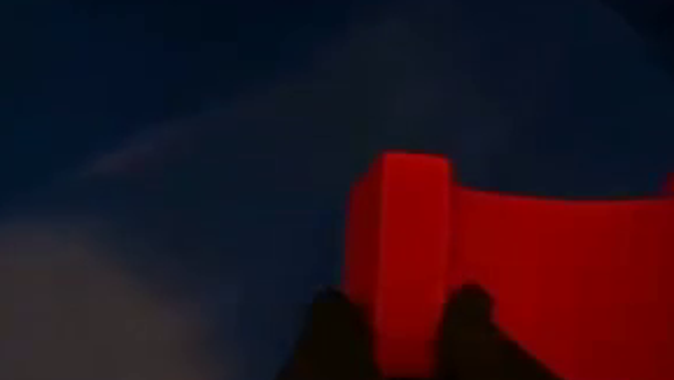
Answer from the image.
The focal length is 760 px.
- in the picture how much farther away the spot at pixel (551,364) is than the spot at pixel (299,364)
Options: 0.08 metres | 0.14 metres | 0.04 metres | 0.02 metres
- 0.04 metres
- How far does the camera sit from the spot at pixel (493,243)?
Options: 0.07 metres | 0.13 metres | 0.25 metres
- 0.13 metres
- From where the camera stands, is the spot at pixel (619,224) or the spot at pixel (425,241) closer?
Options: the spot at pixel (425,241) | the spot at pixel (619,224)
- the spot at pixel (425,241)
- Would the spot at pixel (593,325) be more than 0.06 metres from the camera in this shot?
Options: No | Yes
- Yes
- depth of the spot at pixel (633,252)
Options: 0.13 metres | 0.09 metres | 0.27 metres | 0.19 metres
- 0.13 metres
